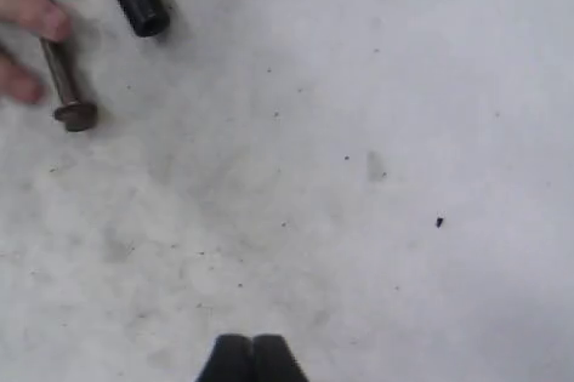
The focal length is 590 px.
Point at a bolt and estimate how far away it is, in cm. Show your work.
Pixel: (78, 113)
Opposite edges: (63, 47), (78, 131)
Size in pixels = √((78 − 63)² + (131 − 47)²) = 85 px
True size ≈ 4.5 cm
Depth = focal length × true size ÷ size in pixels = 590 × 4.5 ÷ 85 = 31.2 cm
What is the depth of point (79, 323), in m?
0.308
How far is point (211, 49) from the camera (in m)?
0.273
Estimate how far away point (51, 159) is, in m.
0.306
